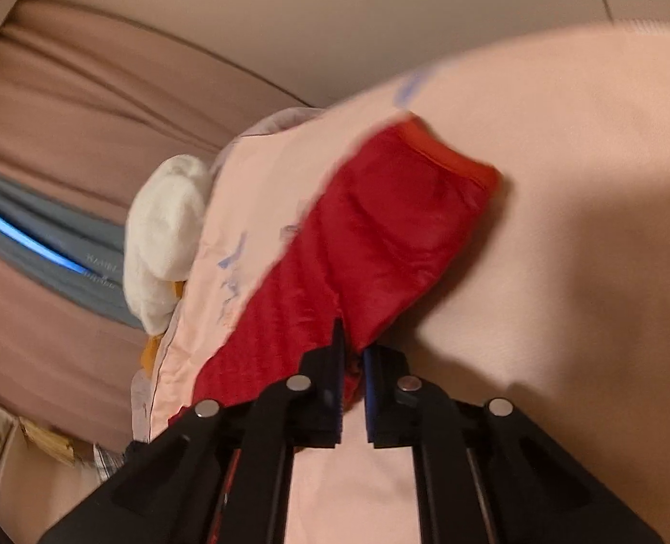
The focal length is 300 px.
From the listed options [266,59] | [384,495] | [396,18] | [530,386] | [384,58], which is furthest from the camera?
[266,59]

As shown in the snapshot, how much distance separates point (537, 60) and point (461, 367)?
0.452 ft

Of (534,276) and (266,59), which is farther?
(266,59)

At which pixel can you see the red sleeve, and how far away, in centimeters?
(390, 223), 11.9 centimeters

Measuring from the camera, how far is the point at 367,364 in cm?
9.7

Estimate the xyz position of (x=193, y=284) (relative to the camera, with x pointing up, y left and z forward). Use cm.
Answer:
(-3.0, 29.5, 56.6)

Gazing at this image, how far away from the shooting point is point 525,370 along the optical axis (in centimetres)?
7.1

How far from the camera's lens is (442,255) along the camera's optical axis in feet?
0.326

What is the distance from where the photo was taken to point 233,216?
52.0 cm

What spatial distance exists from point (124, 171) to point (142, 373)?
1009 mm

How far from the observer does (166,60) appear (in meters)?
0.871

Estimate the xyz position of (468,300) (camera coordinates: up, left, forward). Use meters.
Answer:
(-0.011, -0.047, 0.097)

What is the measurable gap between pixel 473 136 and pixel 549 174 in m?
0.045

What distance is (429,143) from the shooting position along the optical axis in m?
0.120

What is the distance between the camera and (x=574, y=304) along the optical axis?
0.064m

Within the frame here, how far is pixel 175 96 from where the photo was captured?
956 millimetres

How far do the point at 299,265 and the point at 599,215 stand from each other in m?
0.146

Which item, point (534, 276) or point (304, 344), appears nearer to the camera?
point (534, 276)
